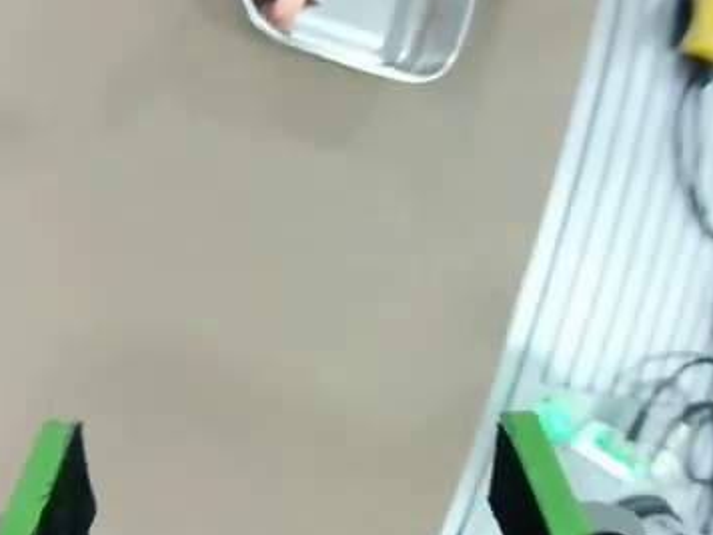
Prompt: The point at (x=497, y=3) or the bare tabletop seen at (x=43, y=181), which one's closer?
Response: The bare tabletop seen at (x=43, y=181).

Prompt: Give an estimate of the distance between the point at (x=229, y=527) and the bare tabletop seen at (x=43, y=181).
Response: 25.8 cm.

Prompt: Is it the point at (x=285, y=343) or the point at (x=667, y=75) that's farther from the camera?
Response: The point at (x=667, y=75).

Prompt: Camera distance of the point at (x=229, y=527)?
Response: 46.7 cm.

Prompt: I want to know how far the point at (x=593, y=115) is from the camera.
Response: 65.7 cm.

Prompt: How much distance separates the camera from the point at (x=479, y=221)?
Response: 47.5 cm.

